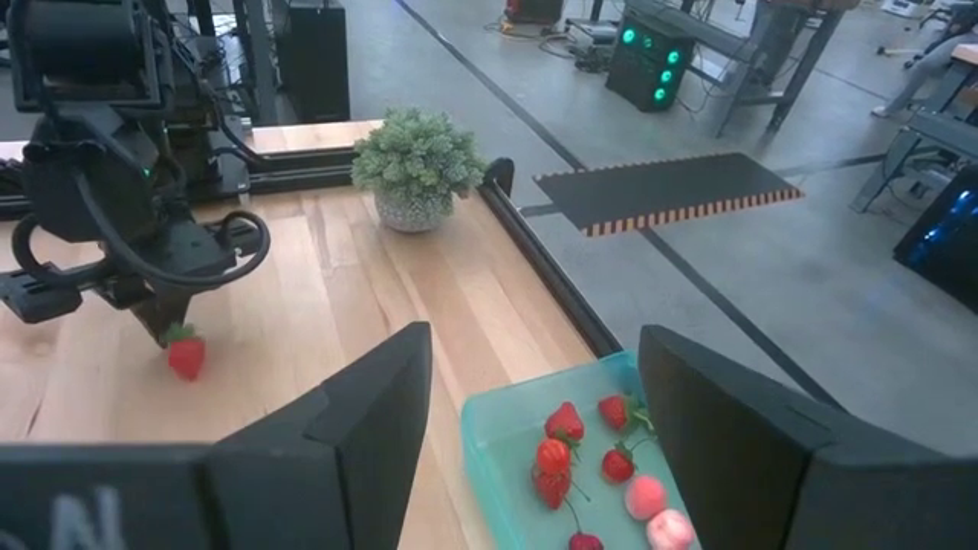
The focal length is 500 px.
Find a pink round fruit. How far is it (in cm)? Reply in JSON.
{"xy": [647, 491], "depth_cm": 38.4}
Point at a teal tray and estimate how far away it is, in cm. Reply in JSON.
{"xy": [505, 413], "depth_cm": 40.7}
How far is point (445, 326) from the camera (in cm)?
52.1
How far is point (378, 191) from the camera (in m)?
0.574
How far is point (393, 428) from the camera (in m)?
0.078
